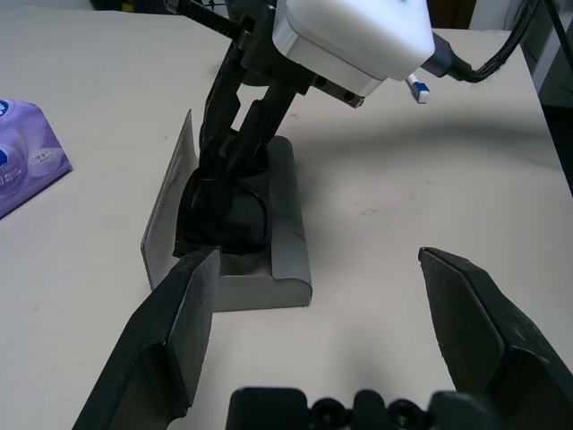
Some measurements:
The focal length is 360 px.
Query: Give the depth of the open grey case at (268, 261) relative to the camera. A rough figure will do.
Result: About 8 in.
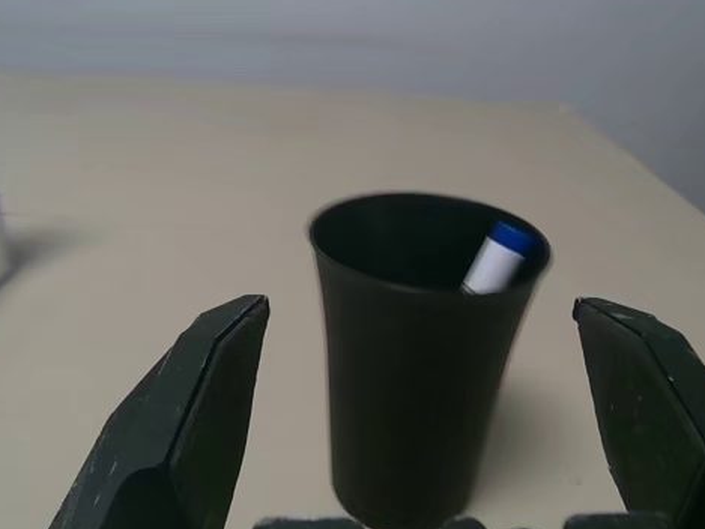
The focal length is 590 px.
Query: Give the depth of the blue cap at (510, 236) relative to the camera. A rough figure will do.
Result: About 8 in.
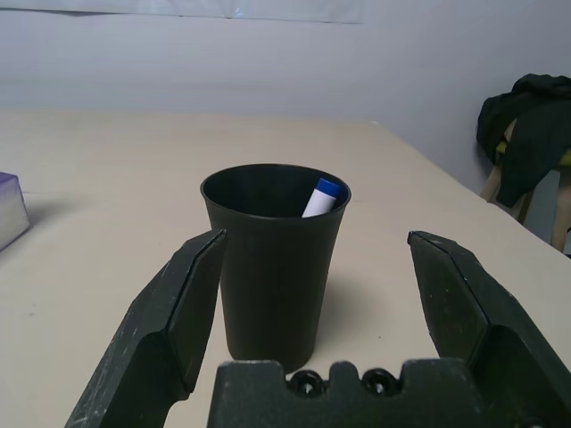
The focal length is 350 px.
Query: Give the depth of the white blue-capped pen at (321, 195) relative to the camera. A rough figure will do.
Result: About 8 in.
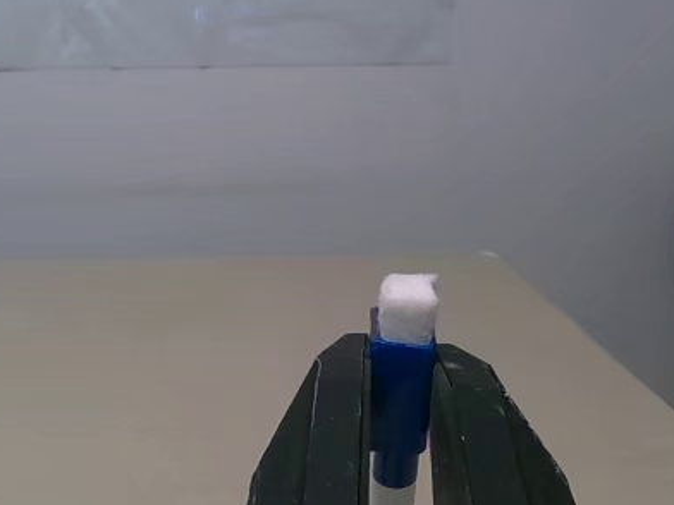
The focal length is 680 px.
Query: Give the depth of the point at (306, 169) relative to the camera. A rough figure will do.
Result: About 53 in.
